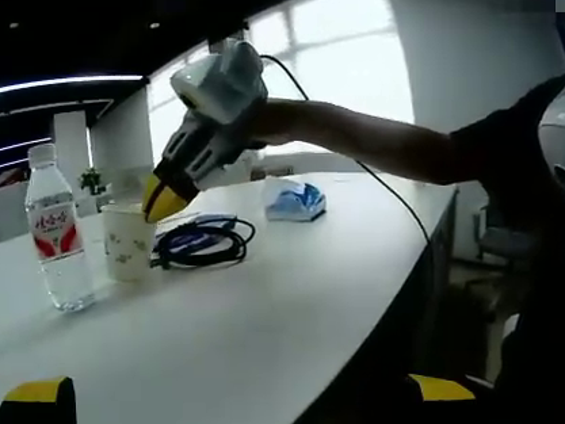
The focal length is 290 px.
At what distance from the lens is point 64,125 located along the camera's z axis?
4487mm

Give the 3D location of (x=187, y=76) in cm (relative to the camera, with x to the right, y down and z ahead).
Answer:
(-8.2, -12.7, 23.3)

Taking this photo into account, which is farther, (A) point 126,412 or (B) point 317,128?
(B) point 317,128

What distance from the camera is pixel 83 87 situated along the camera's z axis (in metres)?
4.159

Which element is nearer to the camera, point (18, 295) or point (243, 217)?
point (18, 295)

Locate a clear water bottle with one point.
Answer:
[58,249]

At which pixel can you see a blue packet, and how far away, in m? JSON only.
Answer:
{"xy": [294, 202], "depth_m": 0.566}

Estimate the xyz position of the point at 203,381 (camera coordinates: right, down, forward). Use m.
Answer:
(-0.045, 0.101, 0.145)

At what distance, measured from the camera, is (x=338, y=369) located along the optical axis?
15.3 cm

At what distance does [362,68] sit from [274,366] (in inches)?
107.95

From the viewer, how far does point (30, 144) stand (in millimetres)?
4312

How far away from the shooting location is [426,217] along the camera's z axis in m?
0.537

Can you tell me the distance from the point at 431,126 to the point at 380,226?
2068mm

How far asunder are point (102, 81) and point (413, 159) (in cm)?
577.2

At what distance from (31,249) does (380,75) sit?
2.677 metres

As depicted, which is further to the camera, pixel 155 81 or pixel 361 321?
pixel 155 81

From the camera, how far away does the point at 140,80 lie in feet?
14.793

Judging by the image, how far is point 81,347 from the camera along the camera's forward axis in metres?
0.168

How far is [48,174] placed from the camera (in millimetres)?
209

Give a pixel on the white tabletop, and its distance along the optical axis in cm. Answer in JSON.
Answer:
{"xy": [224, 351], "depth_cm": 17.6}
